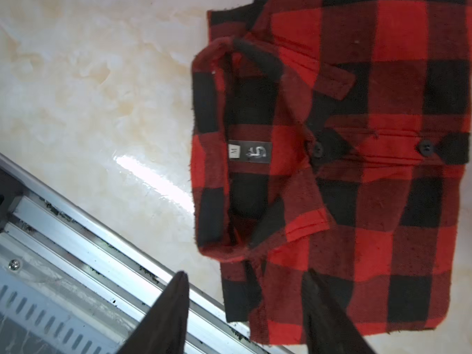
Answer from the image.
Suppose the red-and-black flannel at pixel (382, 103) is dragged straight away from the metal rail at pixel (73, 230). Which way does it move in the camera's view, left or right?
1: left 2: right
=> 2: right
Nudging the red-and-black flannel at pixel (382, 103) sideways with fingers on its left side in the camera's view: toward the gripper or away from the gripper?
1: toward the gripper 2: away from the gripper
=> 2: away from the gripper
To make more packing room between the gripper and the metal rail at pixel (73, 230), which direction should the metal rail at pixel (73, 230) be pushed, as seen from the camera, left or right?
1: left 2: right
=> 1: left
